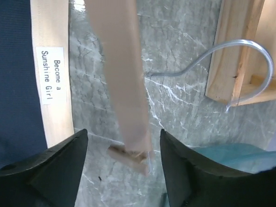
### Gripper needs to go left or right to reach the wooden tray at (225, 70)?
right

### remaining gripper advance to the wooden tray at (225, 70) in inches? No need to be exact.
5 in

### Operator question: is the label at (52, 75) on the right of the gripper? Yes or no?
no

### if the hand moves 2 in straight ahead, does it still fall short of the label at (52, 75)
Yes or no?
yes

